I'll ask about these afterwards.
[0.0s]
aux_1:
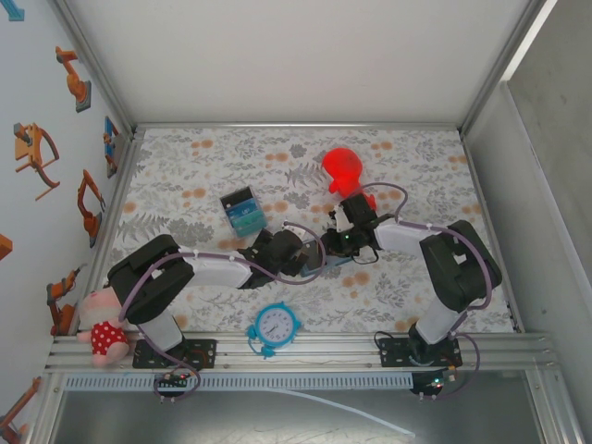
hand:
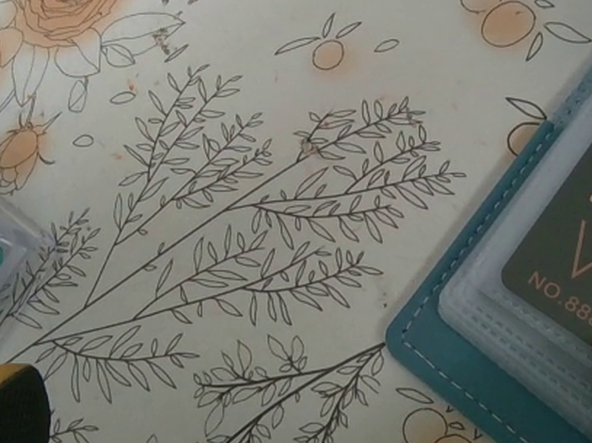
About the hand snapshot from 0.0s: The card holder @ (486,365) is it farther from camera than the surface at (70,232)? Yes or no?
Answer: No
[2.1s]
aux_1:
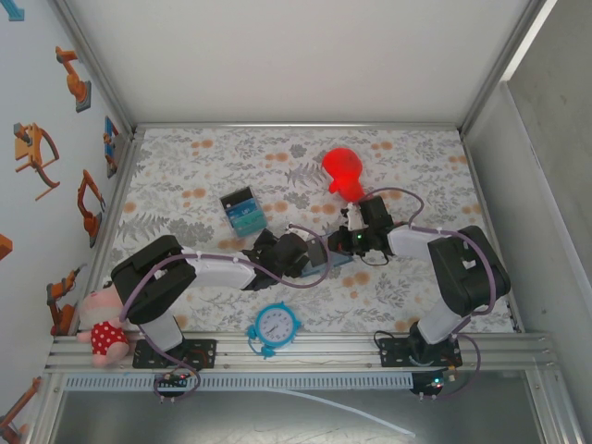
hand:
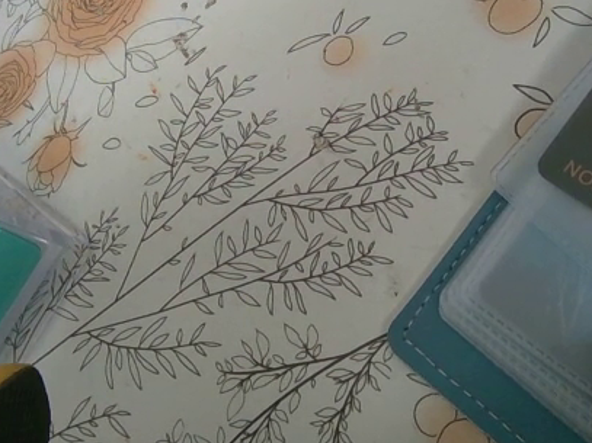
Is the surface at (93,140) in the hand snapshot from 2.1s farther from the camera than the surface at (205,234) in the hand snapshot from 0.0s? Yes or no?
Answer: Yes
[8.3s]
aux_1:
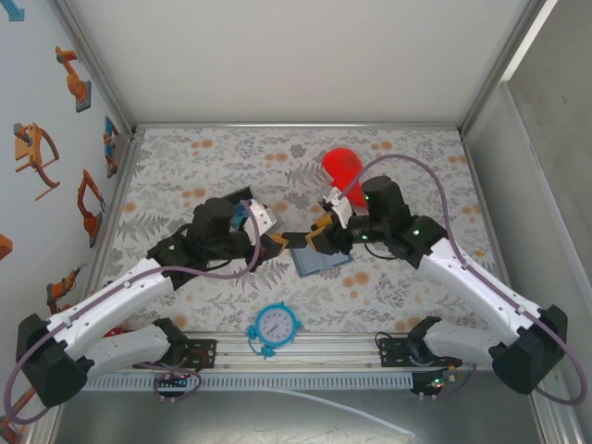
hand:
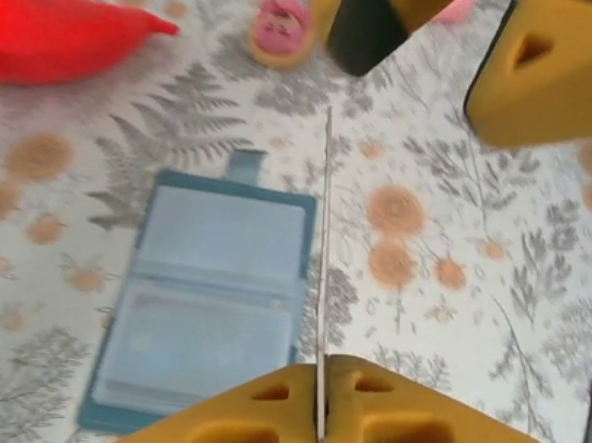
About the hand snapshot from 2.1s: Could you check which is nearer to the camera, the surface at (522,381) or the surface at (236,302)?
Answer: The surface at (522,381)
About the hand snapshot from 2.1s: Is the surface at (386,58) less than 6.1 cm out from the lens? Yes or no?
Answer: No
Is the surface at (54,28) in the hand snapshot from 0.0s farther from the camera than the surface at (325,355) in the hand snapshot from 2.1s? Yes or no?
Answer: Yes
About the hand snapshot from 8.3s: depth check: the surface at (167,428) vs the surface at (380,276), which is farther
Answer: The surface at (380,276)
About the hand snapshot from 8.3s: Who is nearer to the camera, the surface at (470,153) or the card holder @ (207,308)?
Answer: The card holder @ (207,308)
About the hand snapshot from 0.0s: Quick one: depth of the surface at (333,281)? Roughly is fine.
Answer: 13 cm
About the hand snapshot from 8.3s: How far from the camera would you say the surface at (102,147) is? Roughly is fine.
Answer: 38 cm
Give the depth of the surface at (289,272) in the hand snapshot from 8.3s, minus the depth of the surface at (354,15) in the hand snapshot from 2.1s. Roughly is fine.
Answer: 20 cm
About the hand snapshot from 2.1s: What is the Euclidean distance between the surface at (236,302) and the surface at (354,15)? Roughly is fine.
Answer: 8 cm
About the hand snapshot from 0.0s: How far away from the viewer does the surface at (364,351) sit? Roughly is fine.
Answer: 12 cm
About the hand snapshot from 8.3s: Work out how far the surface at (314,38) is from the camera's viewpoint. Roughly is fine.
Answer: 45 cm
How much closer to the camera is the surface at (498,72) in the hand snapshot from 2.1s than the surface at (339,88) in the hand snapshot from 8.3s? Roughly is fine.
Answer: 31 cm
